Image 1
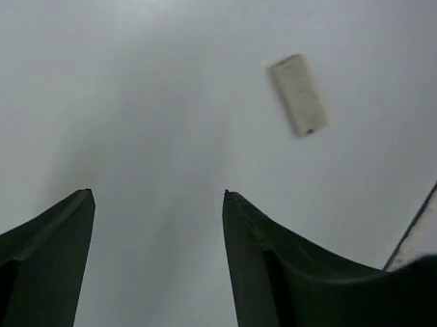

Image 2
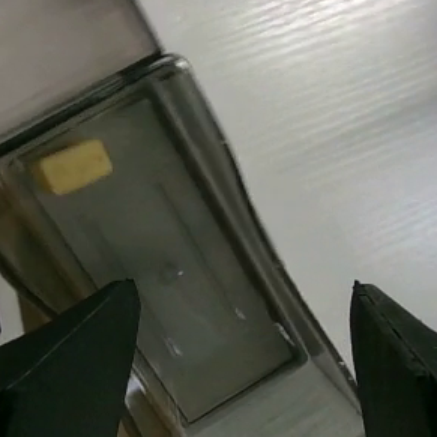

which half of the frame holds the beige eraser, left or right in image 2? Left
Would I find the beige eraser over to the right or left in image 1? Right
